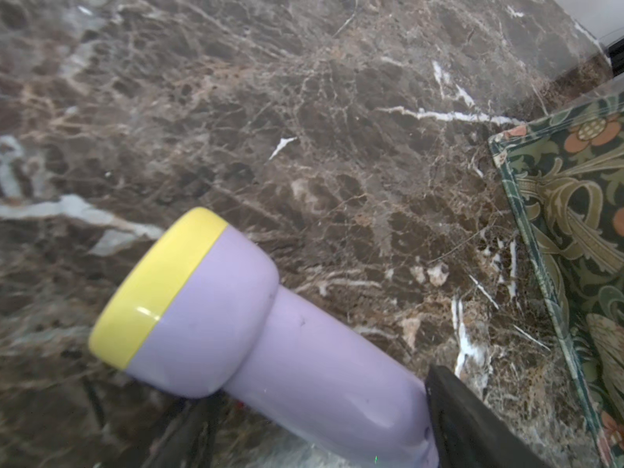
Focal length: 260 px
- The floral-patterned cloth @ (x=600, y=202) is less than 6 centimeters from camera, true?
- No.
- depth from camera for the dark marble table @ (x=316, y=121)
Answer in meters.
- 0.138 meters.
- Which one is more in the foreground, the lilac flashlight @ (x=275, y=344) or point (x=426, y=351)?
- The lilac flashlight @ (x=275, y=344).
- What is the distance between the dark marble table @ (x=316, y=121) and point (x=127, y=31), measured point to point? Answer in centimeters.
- 8.6 centimeters.
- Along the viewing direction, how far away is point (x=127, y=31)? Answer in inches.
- 4.4 inches.
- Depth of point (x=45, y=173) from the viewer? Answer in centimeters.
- 9.3 centimeters.
